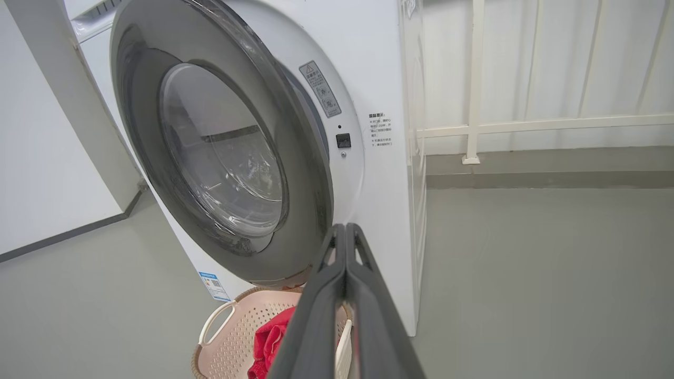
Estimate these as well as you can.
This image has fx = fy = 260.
I'm wondering how far the surface at <89, 101> is from the surface at <62, 302>. (in cm) ~119.3 centimetres
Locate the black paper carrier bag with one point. I don't see any black paper carrier bag in this image.
